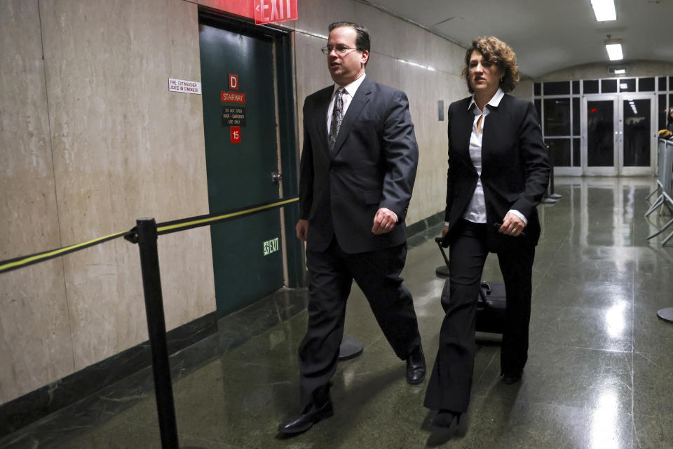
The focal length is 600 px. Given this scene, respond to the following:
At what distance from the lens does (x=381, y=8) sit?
696cm

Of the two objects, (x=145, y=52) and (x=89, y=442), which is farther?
(x=145, y=52)

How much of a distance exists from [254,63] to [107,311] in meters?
2.35

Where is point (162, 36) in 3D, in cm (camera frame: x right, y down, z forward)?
(-105, -113, 360)

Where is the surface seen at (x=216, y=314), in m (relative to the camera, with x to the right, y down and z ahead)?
(-0.85, 0.64, 4.20)

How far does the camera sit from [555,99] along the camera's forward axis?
17.2 metres

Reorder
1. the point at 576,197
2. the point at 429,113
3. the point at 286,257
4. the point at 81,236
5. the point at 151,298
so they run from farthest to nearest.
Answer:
the point at 576,197 → the point at 429,113 → the point at 286,257 → the point at 81,236 → the point at 151,298

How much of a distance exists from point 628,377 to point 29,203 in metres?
3.09

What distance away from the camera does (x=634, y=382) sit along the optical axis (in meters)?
3.01

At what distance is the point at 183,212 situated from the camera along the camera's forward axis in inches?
151

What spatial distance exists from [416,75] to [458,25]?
139 cm

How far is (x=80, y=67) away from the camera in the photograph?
120 inches

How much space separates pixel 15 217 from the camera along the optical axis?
2.76 metres

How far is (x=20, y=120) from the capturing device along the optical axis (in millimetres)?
2762

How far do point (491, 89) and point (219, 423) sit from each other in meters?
1.97

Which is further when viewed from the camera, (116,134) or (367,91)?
(116,134)

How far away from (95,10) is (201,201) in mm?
1340

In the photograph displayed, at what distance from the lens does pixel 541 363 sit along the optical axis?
3318 millimetres

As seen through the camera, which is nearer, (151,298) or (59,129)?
(151,298)

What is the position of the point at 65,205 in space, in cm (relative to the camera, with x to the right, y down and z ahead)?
(-136, -9, 300)

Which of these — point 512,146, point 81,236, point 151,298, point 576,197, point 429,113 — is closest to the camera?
point 151,298

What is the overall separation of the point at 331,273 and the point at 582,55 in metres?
14.1

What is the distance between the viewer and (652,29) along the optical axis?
11.4 m
